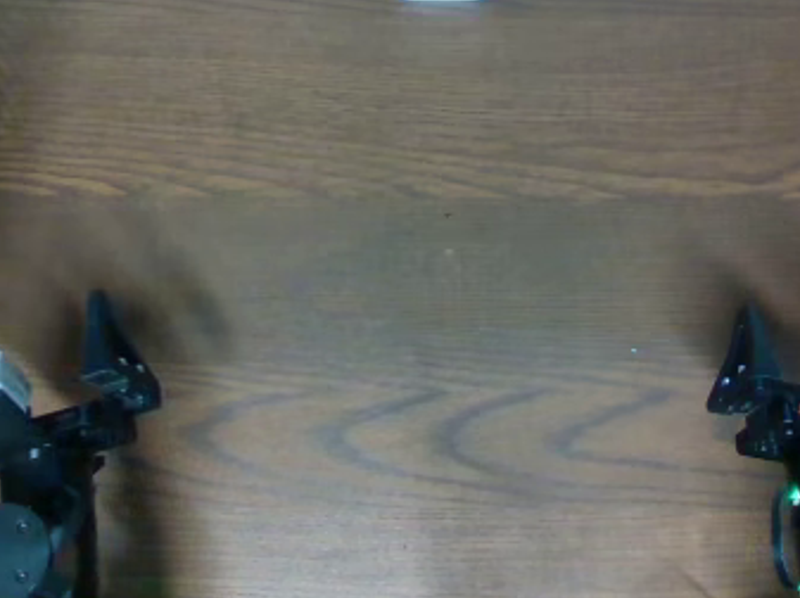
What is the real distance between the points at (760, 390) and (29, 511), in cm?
45.9
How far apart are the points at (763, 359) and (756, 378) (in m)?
0.019
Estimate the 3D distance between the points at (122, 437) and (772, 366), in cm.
43.2
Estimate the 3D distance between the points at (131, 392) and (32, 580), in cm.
14.9
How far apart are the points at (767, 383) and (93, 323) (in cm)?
44.1
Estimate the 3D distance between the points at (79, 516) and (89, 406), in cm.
6.8
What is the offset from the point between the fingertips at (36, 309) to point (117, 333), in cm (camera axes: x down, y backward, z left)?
1.5, 1.2, -5.8
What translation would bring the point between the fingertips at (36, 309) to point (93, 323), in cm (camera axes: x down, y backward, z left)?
0.8, 3.7, -5.0
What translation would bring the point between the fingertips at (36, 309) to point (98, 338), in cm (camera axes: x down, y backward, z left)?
1.6, 4.7, -5.6
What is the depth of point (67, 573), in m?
0.617
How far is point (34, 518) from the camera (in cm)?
59.1
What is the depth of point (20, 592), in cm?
57.6
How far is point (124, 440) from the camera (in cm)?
72.1
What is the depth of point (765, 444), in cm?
73.7
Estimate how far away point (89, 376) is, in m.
0.677
